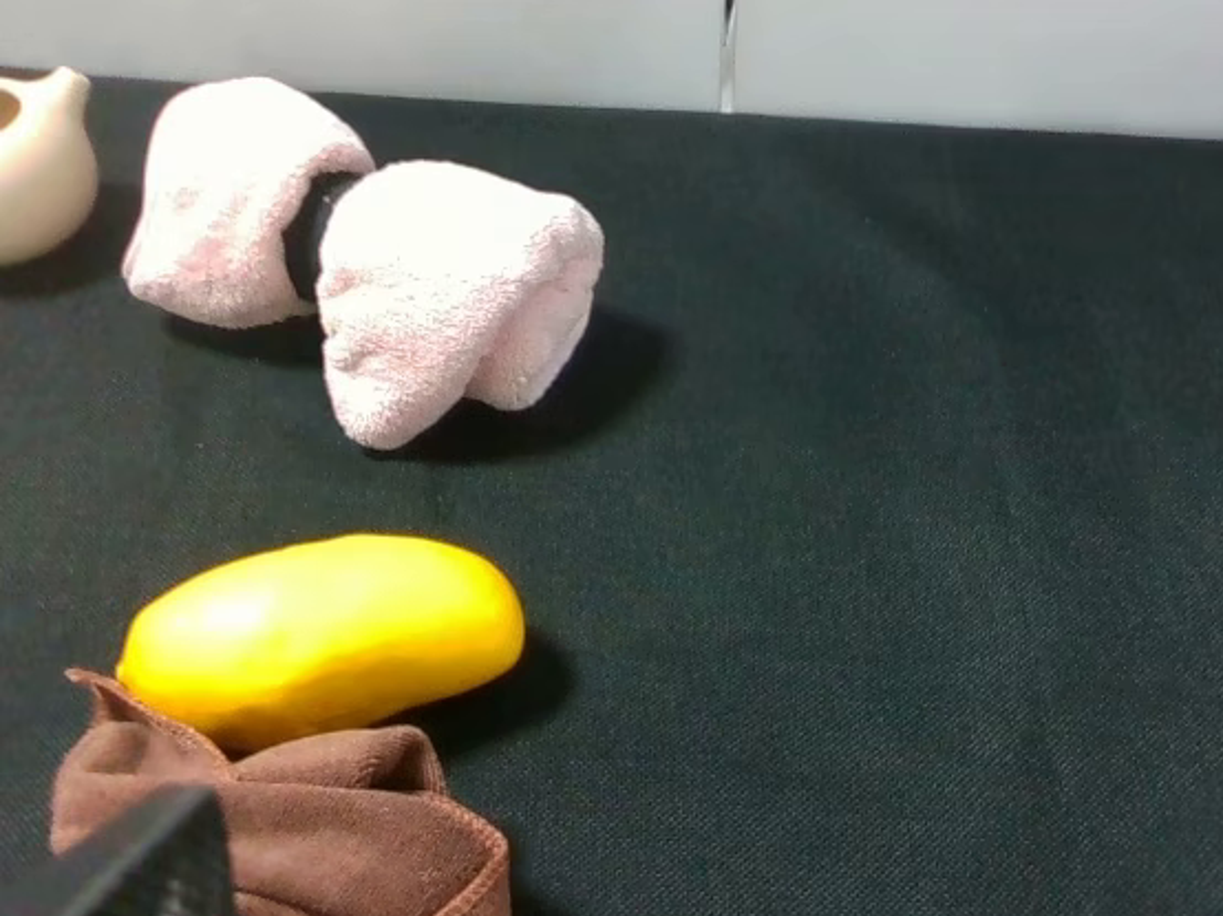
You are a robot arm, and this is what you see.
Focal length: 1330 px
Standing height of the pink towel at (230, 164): 0.08 m
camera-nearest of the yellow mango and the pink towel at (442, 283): the yellow mango
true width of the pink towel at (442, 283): 0.10 m
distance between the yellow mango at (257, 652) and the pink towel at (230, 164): 0.22 m
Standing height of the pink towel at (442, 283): 0.08 m
